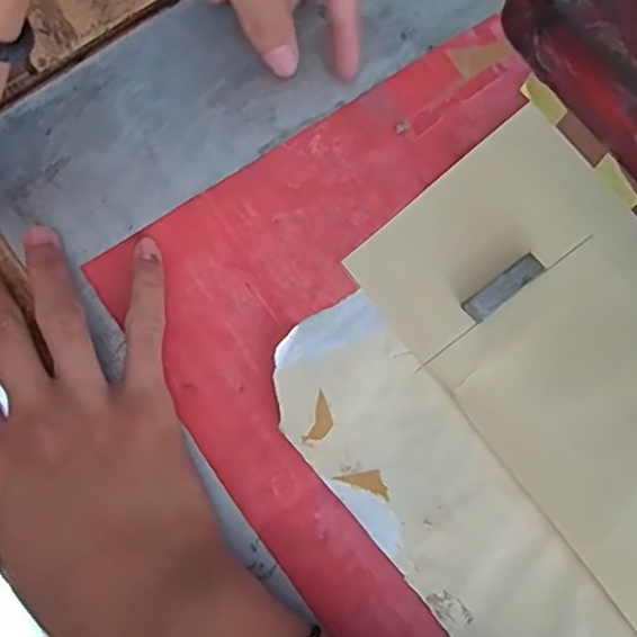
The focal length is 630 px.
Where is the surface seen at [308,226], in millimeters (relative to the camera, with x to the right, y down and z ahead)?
(-4, -39, 271)

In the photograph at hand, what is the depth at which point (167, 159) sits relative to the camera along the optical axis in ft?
0.916

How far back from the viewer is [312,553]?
0.245 metres

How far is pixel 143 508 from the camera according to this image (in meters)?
0.221

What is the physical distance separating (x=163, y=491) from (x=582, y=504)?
0.161 metres

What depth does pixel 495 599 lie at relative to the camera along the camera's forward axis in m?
0.241

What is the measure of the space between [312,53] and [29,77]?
0.129m

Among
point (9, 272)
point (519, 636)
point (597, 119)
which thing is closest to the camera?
point (597, 119)

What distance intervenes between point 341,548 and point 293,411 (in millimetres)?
56

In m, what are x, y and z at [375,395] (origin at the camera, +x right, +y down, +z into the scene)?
(0.023, 0.031, 0.254)

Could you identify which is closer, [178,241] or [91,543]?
[91,543]

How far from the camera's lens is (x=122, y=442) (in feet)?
0.752

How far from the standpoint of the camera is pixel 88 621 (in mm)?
206

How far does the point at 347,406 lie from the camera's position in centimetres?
25.2

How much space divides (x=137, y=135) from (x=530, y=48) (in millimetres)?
166

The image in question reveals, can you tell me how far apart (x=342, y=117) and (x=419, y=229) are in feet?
0.205

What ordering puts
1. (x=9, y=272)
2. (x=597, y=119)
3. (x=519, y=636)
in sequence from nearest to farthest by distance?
(x=597, y=119) < (x=519, y=636) < (x=9, y=272)

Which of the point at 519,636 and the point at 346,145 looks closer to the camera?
the point at 519,636

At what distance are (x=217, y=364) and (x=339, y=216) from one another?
3.19 inches

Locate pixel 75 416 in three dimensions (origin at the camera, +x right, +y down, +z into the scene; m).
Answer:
(-0.088, 0.036, 0.230)

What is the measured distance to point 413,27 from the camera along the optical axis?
29.3 cm

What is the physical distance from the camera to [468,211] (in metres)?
0.272
